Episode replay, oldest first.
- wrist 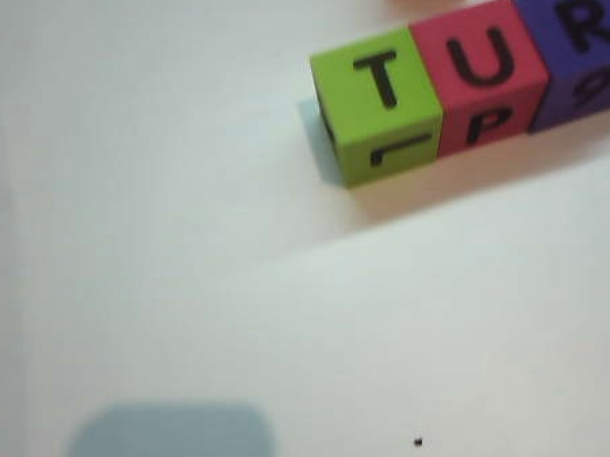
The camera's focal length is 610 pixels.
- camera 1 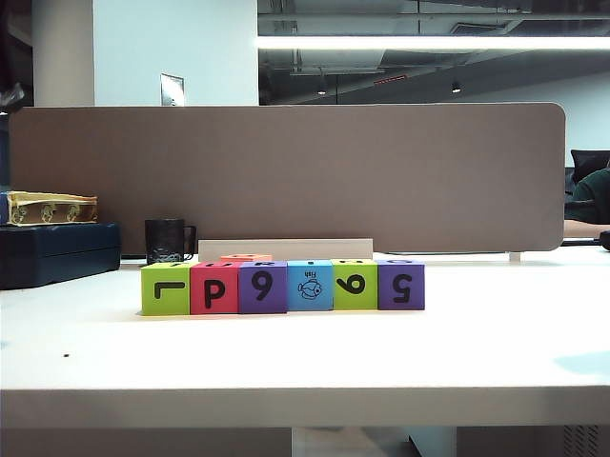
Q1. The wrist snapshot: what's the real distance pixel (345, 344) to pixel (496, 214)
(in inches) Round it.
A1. 4

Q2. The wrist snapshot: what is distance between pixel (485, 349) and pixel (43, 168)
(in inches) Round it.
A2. 10

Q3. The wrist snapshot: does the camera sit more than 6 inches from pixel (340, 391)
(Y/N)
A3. Y

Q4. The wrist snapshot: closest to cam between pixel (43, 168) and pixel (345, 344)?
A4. pixel (345, 344)

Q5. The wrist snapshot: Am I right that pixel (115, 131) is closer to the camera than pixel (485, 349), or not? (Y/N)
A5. N

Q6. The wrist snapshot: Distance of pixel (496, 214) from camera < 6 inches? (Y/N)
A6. N

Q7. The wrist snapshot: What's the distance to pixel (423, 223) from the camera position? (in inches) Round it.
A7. 12

